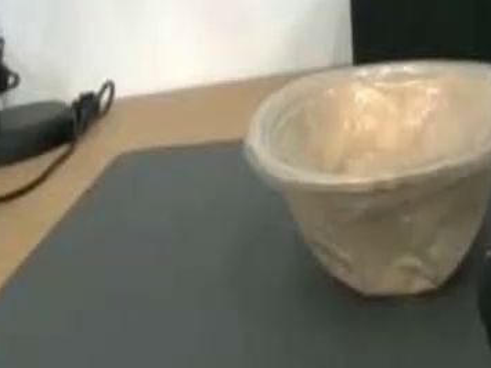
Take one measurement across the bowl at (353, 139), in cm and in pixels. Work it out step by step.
Actual size ≈ 13.6 cm
Edge pixels: (269, 97), (487, 206)
Size in the image = √((487 − 269)² + (206 − 97)²) = 244 px
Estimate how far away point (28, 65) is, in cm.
94.3
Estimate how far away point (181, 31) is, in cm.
88.4
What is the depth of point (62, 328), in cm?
41.4
